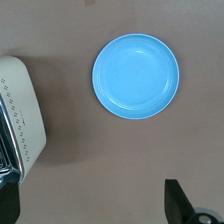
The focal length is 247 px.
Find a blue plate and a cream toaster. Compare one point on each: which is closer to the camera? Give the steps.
Blue plate: pixel (136, 75), depth ≈ 57.8 cm
Cream toaster: pixel (25, 109), depth ≈ 50.2 cm
Compare the depths: 50.2 < 57.8
Closer: cream toaster
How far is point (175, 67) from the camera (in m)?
0.56
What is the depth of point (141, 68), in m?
0.57
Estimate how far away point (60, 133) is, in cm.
62.0
